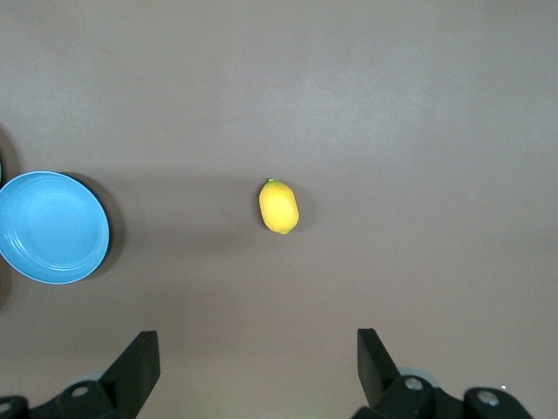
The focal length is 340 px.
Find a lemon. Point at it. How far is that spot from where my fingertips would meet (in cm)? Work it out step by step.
Where the fingertips would meet: at (258, 334), depth ~ 16.4 cm
Lemon: at (277, 202), depth ~ 53.2 cm
Ahead = object depth - fingertip depth = 53.2 - 16.4 = 36.8 cm
Right of the fingertips ~ 0.6 cm
Down from the fingertips ~ -7.2 cm
Distance = sqrt(ahead**2 + right**2 + down**2) = sqrt(36.8**2 + 0.6**2 + (-7.2)**2) = 37.5 cm
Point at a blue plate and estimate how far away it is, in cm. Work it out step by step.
Location: (55, 235)
Opposite edges: (54, 173), (54, 283)
Apparent size = 283 - 173 = 110 px
Actual size ~ 19.5 cm
Distance = focal length * actual size / apparent size = 340 * 19.5 / 110 = 60.3 cm
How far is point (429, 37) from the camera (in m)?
0.536
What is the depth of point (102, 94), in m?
0.551
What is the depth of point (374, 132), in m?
0.565
